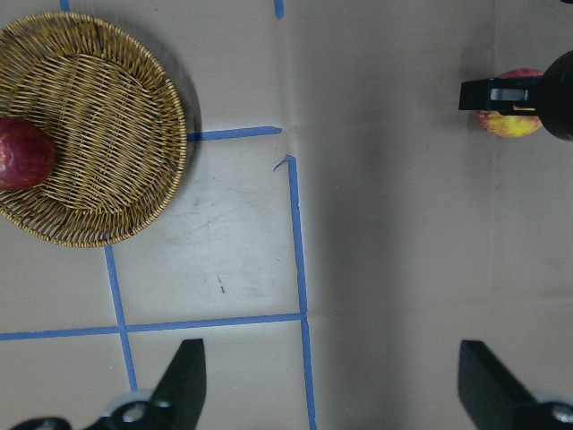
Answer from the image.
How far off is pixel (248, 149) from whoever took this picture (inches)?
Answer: 19.3 in.
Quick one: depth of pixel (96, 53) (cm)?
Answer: 45.8 cm.
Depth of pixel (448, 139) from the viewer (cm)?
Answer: 48.7 cm.
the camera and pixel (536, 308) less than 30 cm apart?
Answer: No.
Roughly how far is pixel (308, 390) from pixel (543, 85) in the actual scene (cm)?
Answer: 45.4 cm.
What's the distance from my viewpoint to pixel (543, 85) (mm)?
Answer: 321 mm.
